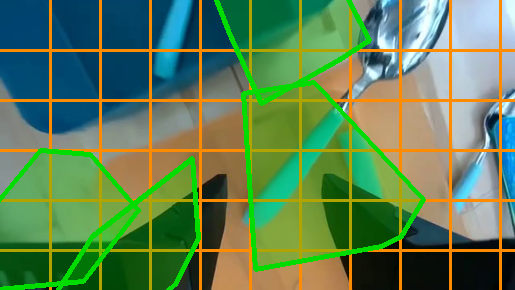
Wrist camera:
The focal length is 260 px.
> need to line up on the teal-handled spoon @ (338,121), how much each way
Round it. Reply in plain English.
Getting the TCP in line with the teal-handled spoon @ (338,121) takes 4 cm right and 1 cm up.
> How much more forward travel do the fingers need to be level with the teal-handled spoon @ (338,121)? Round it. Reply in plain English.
Looking down the gripper's axis, the fingertips are behind the teal-handled spoon @ (338,121) by 6 cm.
